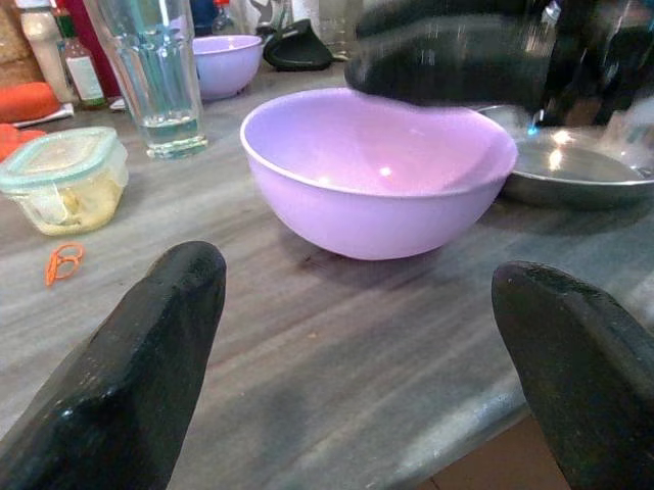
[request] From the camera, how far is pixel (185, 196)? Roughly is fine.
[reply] 30 cm
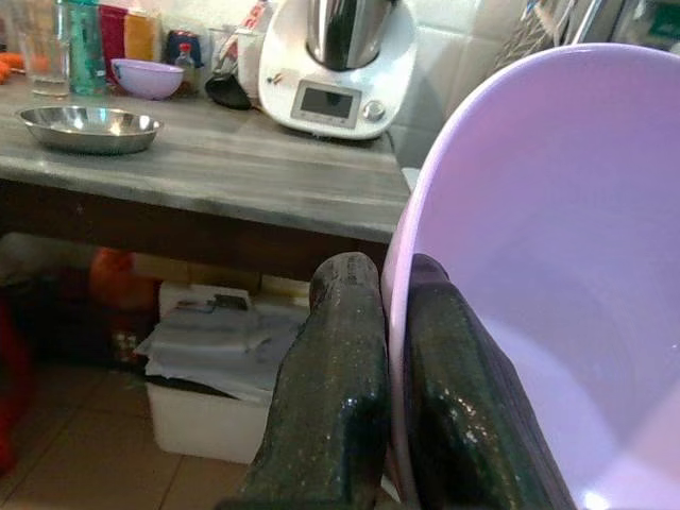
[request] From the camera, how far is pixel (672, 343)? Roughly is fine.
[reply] 13 cm
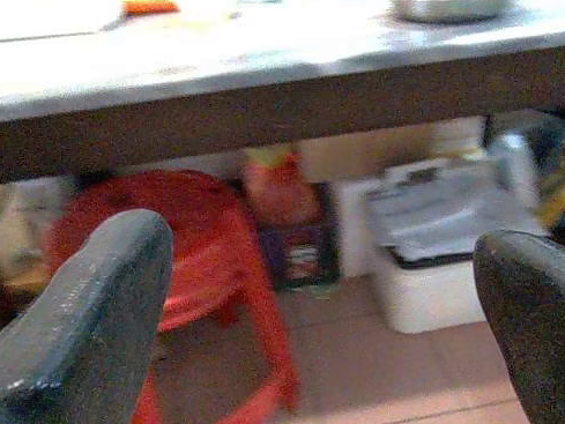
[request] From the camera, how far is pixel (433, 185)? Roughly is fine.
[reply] 105 cm
